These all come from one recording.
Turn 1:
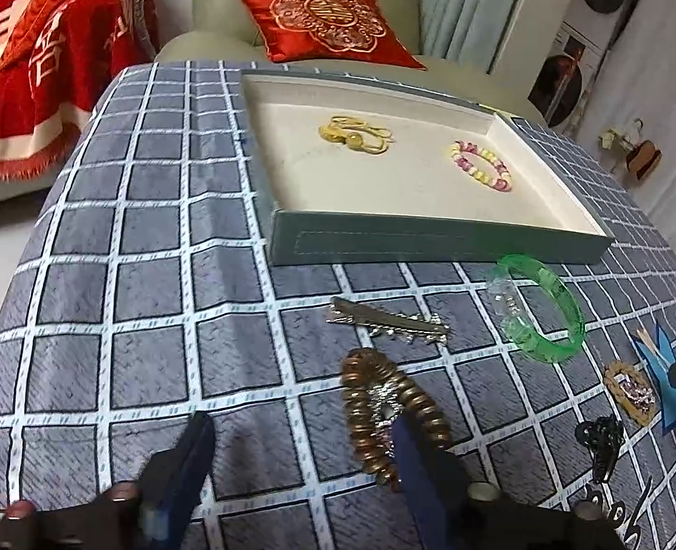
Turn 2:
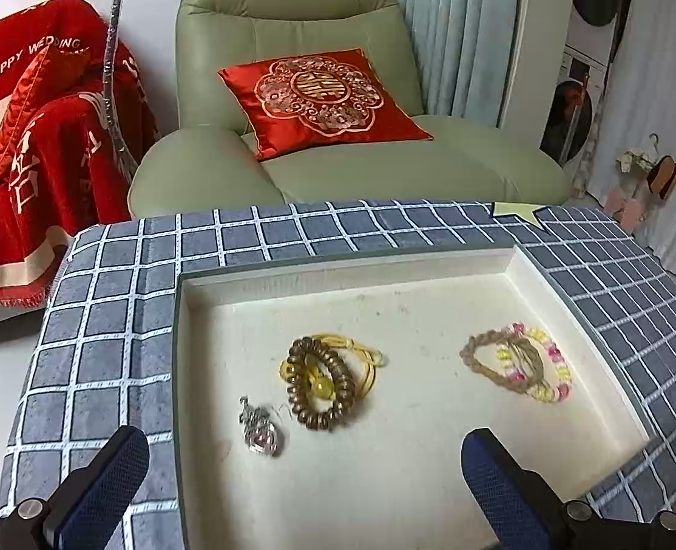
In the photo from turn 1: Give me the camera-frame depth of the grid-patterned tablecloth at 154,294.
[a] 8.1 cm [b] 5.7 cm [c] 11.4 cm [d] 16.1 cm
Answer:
d
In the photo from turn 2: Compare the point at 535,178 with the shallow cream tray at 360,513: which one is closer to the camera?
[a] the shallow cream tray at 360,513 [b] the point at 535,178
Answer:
a
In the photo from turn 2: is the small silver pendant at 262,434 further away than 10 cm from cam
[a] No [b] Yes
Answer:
b
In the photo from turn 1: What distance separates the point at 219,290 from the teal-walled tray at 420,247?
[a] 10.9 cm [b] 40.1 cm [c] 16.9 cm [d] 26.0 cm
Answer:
a
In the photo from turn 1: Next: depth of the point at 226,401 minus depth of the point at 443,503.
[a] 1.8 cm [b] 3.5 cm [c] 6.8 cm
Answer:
c
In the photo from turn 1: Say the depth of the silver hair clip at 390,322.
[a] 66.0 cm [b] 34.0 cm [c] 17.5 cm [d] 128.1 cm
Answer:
c
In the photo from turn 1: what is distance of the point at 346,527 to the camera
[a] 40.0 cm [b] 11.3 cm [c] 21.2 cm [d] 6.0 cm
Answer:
b
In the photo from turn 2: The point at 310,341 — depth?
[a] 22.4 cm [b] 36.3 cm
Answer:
a
